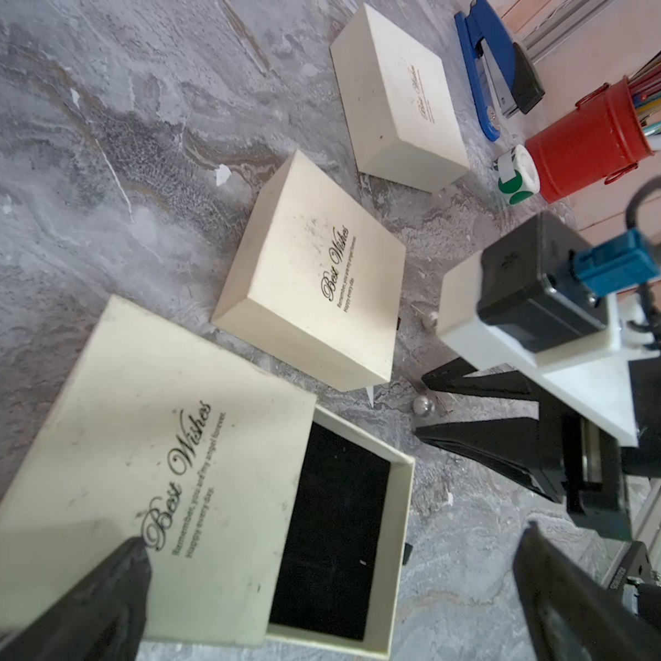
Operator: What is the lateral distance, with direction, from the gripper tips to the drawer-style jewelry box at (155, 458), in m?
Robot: Left: 0.050 m
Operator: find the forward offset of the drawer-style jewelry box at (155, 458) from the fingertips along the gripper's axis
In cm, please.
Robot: 1.7 cm
